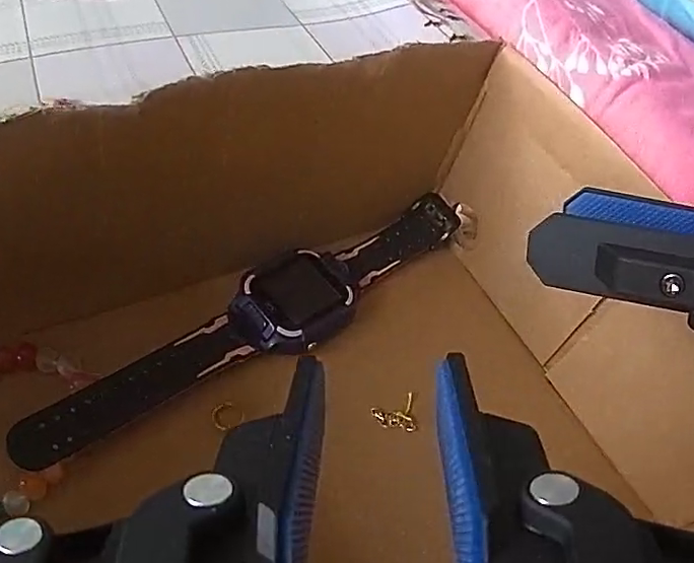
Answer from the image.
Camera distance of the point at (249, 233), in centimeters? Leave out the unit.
26.1

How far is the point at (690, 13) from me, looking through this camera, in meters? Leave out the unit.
0.562

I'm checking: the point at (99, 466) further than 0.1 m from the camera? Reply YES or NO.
YES

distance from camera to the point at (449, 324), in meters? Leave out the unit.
0.294

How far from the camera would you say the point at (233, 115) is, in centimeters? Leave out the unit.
20.5

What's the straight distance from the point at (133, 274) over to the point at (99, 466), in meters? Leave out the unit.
0.077

